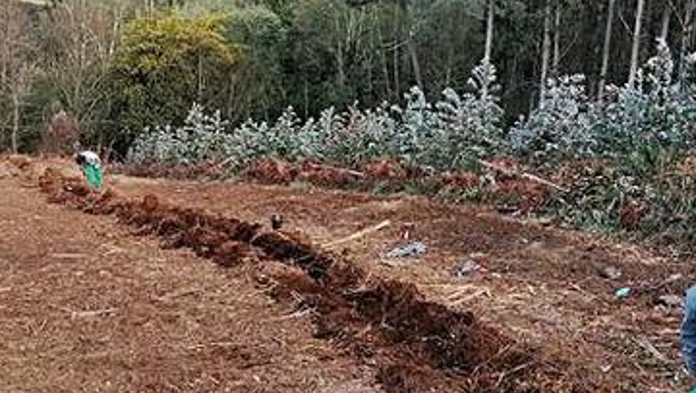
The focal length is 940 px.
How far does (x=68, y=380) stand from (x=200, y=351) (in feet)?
3.08

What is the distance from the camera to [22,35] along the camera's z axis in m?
34.2

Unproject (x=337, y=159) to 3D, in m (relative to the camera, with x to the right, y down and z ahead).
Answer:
(-0.21, -0.61, 15.90)

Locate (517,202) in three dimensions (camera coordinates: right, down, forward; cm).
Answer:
(196, 8, 1132)

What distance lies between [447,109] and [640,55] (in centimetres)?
1755

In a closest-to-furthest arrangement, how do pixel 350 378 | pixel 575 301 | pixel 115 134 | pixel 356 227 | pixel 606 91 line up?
pixel 350 378 → pixel 575 301 → pixel 356 227 → pixel 606 91 → pixel 115 134

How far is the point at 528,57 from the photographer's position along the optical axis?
3296cm

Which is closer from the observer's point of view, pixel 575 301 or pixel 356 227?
pixel 575 301

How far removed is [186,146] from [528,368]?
1605cm

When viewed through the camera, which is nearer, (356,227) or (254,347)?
(254,347)

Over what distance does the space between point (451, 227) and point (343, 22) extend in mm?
25606

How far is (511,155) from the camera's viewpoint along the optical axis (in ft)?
43.2

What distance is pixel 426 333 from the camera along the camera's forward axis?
21.0ft

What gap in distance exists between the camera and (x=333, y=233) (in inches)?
409

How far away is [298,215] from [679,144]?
4.37 meters

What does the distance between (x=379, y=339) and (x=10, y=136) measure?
29.5 metres

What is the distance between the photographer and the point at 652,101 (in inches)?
450

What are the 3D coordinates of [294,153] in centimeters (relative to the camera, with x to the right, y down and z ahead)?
(-100, -77, 1726)

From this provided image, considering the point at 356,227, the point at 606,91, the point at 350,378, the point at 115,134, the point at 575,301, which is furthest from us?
the point at 115,134

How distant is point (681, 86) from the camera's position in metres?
11.6

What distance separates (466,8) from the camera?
34.5m

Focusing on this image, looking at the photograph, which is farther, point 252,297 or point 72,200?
point 72,200

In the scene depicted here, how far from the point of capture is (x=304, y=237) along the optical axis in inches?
391
